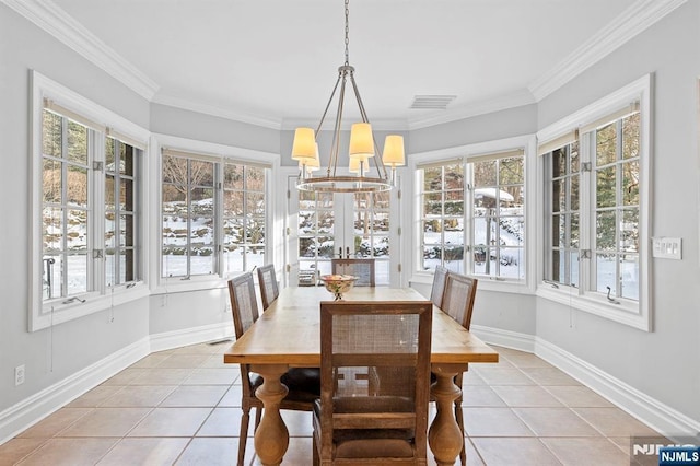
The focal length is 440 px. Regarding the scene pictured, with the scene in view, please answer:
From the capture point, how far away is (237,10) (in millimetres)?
2914

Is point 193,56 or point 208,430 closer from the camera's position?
point 208,430

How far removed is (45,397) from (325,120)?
393 cm

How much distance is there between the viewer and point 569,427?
2785 mm

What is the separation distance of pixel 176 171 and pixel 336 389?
3.76 metres

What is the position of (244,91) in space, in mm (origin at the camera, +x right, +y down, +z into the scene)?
(-1071, -1438, 4516)

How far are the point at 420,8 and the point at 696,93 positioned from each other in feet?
5.48

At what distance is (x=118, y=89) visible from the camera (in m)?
3.92

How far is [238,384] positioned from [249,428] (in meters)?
0.79

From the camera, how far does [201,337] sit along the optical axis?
4918 millimetres

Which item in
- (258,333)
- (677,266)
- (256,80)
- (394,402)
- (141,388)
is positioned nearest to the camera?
(394,402)

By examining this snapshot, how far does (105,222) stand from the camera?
12.4 feet

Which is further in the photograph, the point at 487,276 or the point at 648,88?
the point at 487,276

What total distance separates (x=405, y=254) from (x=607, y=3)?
132 inches

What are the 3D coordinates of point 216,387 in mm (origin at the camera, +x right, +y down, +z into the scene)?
(-1041, 1203, 3457)

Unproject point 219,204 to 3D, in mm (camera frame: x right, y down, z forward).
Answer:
(-1477, -328, 5027)

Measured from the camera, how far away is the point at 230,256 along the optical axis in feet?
16.9

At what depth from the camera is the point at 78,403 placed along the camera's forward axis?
10.4 feet

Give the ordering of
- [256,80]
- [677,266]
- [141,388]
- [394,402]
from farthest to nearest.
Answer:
[256,80] → [141,388] → [677,266] → [394,402]

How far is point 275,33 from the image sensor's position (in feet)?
10.6

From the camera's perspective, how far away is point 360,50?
3.52m

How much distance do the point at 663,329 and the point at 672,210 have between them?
73 centimetres

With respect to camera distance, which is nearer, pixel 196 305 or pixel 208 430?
pixel 208 430
